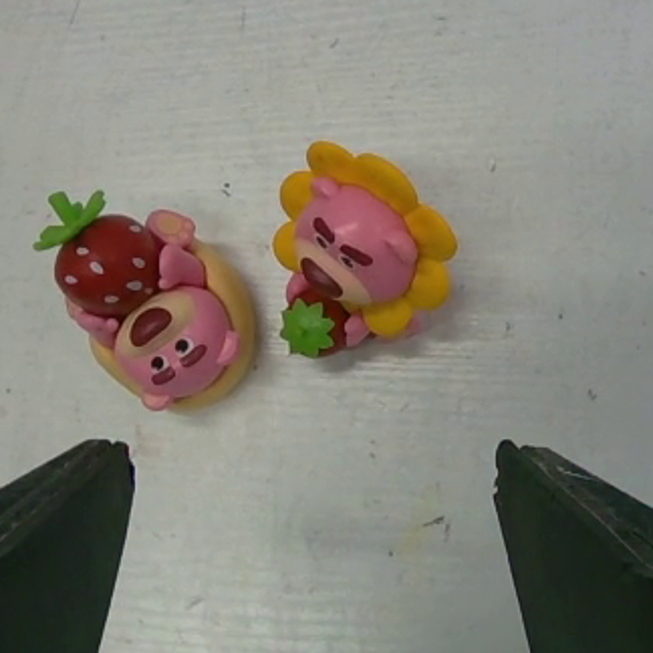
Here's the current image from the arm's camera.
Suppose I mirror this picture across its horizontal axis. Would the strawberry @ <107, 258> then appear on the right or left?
left

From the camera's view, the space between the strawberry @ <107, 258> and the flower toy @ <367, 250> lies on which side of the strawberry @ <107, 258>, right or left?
right

